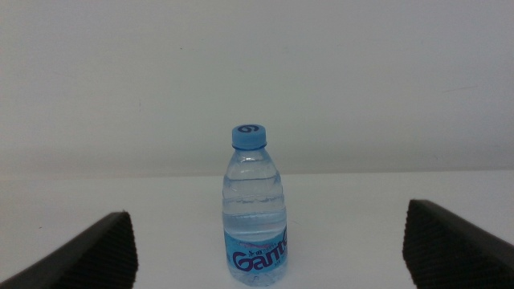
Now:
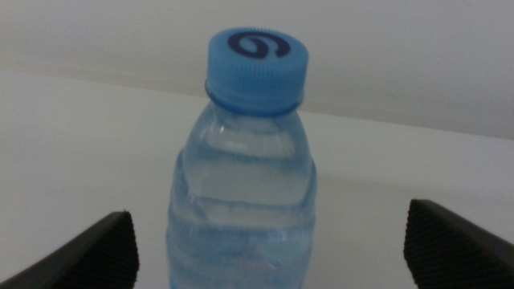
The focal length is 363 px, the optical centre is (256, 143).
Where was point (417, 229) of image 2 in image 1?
on the gripper
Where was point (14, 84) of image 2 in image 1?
[112, 185]
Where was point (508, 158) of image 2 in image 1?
[428, 184]
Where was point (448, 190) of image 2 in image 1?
[386, 206]
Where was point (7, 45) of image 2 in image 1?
[94, 167]
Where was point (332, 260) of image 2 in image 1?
[314, 246]
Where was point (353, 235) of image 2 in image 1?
[326, 234]
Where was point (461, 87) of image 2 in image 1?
[393, 146]
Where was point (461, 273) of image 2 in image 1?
on the gripper
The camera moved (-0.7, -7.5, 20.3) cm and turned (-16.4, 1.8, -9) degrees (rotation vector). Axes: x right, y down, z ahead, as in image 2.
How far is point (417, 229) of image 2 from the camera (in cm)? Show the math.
In image 1: it moves with the camera, so can't triangulate
Depth ≈ 10.8 cm
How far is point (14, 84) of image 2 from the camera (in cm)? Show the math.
In image 1: (112, 185)
Lens distortion: small
With the camera's turn undone = (112, 185) rotated by (16.4, -1.8, 9) degrees = (99, 56)
Parallax in x = 99 - 14 = 85 px
Pixels from centre = 99 - 256 = -157 px
Depth = (focal length · move right - pixels from centre · move ahead) / parallax = (363 · (-0.7) - (-157) · 20.3) / 85 = (-254.1 - (-3187.1)) / 85 = 2933 / 85 = 34.5 cm
